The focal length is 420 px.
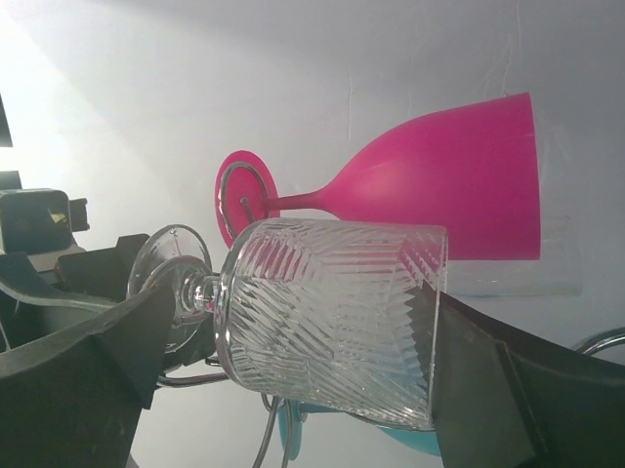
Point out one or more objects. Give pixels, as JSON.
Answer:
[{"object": "pink glass", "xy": [457, 175]}]

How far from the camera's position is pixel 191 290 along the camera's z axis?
0.174 m

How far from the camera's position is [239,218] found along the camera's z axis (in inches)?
10.06

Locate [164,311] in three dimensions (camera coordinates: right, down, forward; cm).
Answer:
(-4.9, 2.6, 13.9)

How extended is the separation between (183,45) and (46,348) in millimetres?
633

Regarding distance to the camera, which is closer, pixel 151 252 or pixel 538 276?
pixel 151 252

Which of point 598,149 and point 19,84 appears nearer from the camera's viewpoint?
point 598,149

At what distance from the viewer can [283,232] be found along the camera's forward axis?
0.154m

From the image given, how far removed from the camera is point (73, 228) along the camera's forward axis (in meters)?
0.291

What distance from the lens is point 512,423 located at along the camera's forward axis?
0.080 meters

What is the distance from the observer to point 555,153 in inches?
21.25

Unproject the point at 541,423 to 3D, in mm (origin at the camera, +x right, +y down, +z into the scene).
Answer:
(38, 32, 71)

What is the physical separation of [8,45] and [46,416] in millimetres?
848

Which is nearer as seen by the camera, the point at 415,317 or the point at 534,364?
the point at 534,364

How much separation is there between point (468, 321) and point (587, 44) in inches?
21.69

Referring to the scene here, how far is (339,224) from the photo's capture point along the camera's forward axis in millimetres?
159

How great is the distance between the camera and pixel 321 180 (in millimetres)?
617
